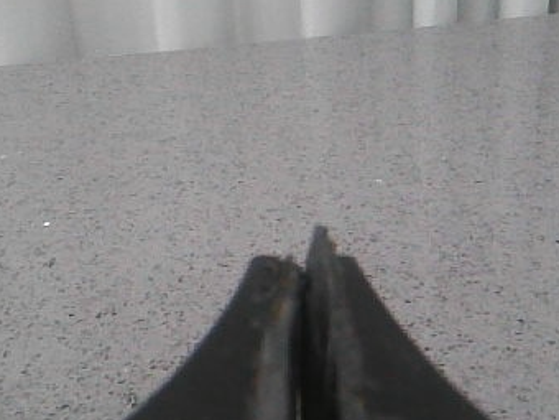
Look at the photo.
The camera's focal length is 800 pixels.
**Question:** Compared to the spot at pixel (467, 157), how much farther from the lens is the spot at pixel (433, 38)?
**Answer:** 19.5 cm

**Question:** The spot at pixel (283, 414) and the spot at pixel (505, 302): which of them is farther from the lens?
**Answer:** the spot at pixel (505, 302)

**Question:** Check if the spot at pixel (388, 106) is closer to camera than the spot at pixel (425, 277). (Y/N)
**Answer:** N

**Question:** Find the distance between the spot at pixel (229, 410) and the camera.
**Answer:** 7.9 cm

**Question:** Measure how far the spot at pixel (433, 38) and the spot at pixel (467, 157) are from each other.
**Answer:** 23.0 cm

